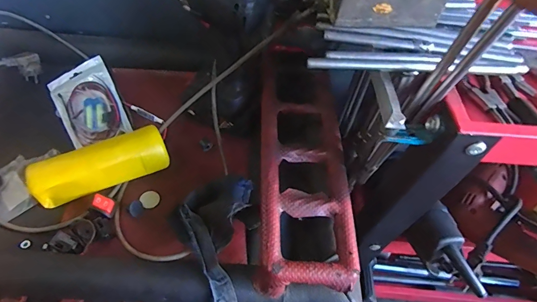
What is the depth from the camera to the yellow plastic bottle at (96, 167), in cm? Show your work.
Edge pixels: (27, 190), (165, 144)
Actual size across the line of sight ~ 19.1 cm
Apparent size = sqrt((165 - 27)**2 + (190 - 144)**2) = 145 px
Focal length ~ 350 px
Depth = focal length * actual size / apparent size = 350 * 19.1 / 145 = 46.1 cm
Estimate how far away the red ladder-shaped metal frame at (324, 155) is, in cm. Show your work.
Edge pixels: (269, 48), (261, 292)
Actual size across the line of sight ~ 32.3 cm
Apparent size = sqrt((269 - 261)**2 + (292 - 48)**2) = 244 px
Depth = focal length * actual size / apparent size = 350 * 32.3 / 244 = 46.3 cm
